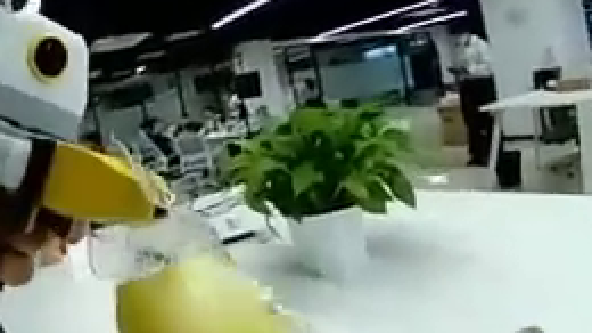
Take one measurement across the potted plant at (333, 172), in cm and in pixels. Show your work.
Real size ≈ 26.0 cm
Opposite edges: (287, 219), (387, 119)
Size in the image = √((387 - 287)² + (219 - 119)²) = 141 px
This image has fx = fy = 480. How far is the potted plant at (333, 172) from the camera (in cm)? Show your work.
Distance from the camera = focal length × real size / size in the image = 480 × 26.0 / 141 = 88.5 cm
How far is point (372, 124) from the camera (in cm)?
86.7
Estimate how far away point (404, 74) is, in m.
5.49
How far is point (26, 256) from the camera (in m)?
0.25
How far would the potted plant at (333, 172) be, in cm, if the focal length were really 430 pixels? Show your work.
Distance from the camera = focal length × real size / size in the image = 430 × 26.0 / 141 = 79.3 cm
